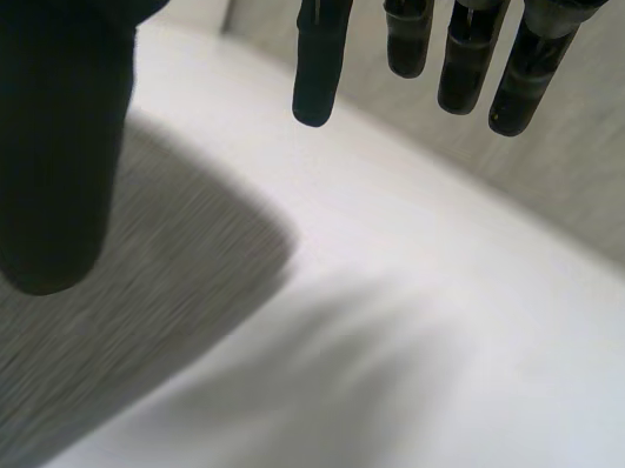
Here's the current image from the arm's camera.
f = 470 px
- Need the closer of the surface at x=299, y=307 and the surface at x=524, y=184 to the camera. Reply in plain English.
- Pretty sure it's the surface at x=299, y=307.
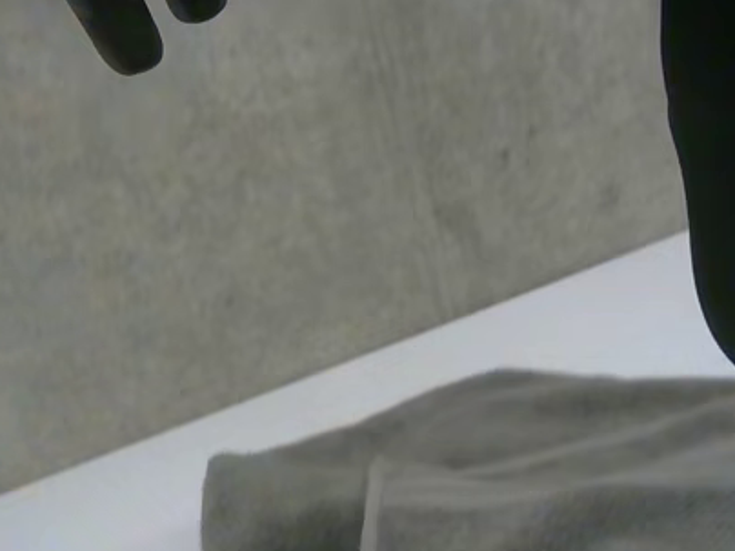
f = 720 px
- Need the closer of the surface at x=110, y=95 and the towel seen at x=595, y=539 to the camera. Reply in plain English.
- Pretty sure it's the towel seen at x=595, y=539.
